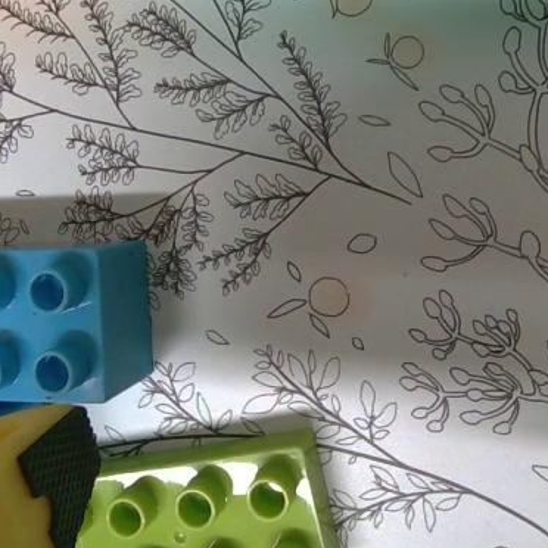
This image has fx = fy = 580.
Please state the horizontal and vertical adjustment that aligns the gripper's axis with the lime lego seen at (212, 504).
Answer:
Left 1.2 inches and down 1.3 inches
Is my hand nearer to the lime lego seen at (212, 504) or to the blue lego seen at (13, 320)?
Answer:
The lime lego
